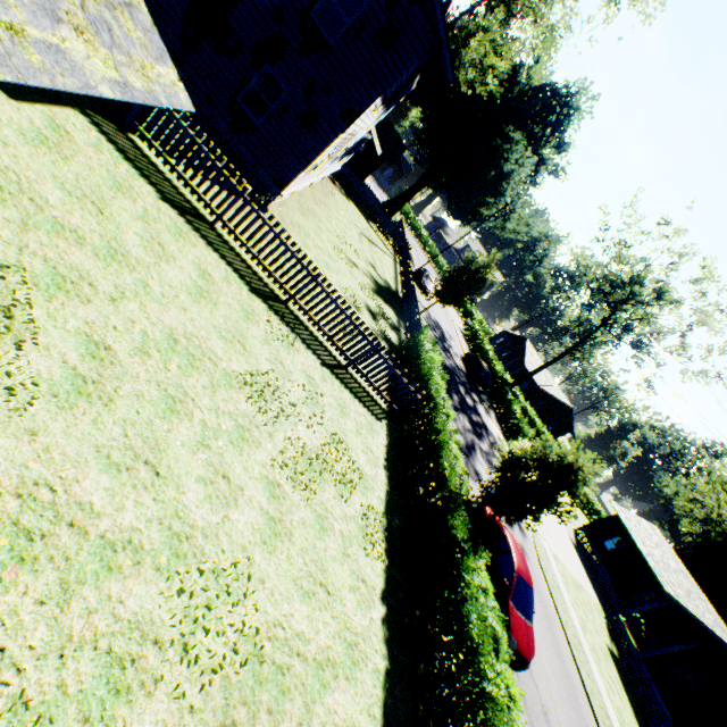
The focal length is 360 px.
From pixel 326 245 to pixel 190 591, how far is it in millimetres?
17230

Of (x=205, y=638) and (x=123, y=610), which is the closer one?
(x=123, y=610)

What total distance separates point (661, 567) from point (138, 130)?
44.5 metres

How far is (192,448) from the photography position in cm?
634

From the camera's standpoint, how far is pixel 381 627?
7730mm

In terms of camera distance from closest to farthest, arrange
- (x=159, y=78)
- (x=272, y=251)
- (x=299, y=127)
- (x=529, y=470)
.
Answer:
(x=159, y=78)
(x=272, y=251)
(x=529, y=470)
(x=299, y=127)

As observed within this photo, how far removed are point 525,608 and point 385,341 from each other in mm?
12290

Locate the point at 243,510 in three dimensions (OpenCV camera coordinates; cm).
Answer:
(-214, 263, 650)

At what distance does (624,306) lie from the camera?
121 ft

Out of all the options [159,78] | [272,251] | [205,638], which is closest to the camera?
[159,78]

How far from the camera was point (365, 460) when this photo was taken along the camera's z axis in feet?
35.6

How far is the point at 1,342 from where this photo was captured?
4.84 m

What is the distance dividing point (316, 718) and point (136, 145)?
13.3 meters

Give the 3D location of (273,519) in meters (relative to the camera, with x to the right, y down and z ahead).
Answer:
(-1.72, 2.98, 6.93)

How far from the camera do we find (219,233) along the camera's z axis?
36.1 ft

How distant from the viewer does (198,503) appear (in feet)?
19.3

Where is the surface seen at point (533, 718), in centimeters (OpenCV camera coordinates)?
(506, 1058, 1084)

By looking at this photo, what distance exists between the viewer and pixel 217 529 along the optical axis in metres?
5.91

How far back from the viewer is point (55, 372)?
5.18m

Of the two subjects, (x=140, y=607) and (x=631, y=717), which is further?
(x=631, y=717)

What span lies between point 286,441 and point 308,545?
2.28 metres

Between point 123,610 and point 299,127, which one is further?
point 299,127

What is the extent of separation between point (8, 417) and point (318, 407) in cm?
665
